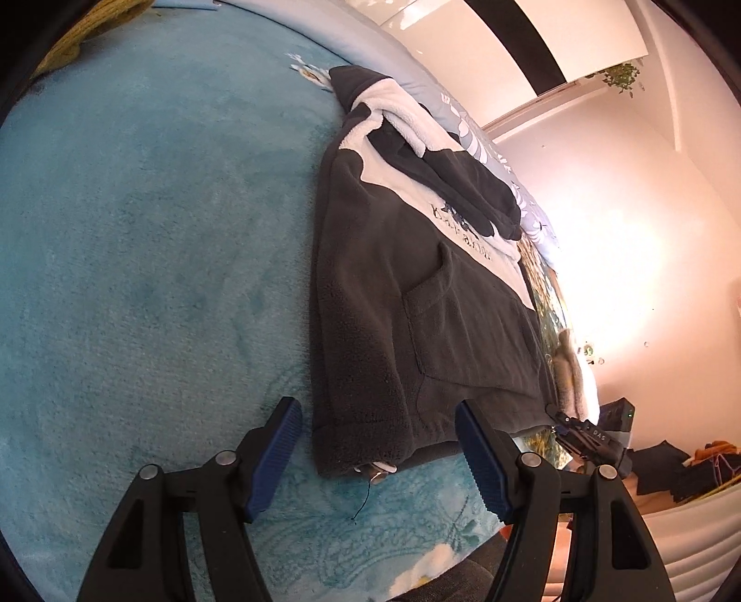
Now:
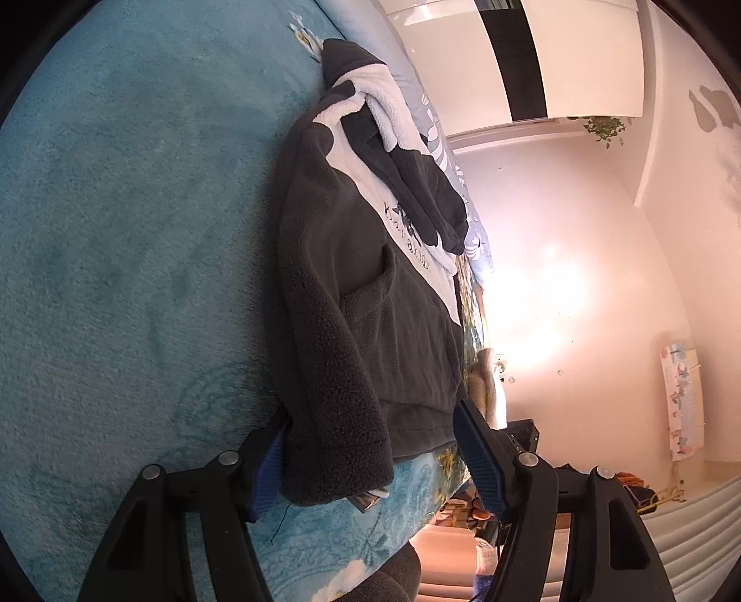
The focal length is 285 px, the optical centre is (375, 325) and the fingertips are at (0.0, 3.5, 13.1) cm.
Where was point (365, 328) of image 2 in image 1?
[430, 319]
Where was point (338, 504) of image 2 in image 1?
[422, 485]
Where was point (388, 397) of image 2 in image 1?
[463, 381]
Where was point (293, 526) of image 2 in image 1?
[376, 505]
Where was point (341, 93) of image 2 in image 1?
[359, 115]
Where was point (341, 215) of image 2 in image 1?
[384, 225]
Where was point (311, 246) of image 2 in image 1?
[350, 259]
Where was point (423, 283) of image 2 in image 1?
[487, 272]
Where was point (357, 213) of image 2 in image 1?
[403, 220]
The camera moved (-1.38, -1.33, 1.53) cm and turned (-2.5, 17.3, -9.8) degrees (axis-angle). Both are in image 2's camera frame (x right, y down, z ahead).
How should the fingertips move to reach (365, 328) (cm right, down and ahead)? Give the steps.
In image 1: (430, 319)
Lens distortion: small
Without the rotation = (430, 319) rotated by (2.5, -17.3, 9.8) degrees = (345, 309)
Shift in x = 345 - 365 = -20 px
Pixels from centre = 345 - 375 = -30 px
Depth = (focal length * move right - pixels from centre * move ahead) / shift = (285 * (-1.38) - (-30) * 1.53) / (-20) = (-393.3 - (-45.9)) / (-20) = -347.4 / (-20) = 17.4 cm
Right of the camera = (x - centre x) * depth / focal length = (365 - 375) * 17.4 / 285 = -0.6 cm
Down from the camera = (y - centre y) * depth / focal length = (328 - 325) * 17.4 / 285 = 0.2 cm
From the fingertips = (right, down, depth) - fingertips = (-0.6, 0.2, 17.4) - (0.0, 3.5, 13.1) = (-0.6, -3.3, 4.3) cm
Between the fingers? no
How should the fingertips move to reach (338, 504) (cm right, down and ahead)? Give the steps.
In image 1: (422, 485)
Lens distortion: too large to triangulate
Estimated depth ≈ 14.7 cm
Right of the camera ≈ -2.2 cm
Down from the camera ≈ 10.8 cm
From the fingertips = (right, down, depth) - fingertips = (-2.2, 10.8, 14.7) - (0.0, 3.5, 13.1) = (-2.2, 7.3, 1.6) cm
Between the fingers? no
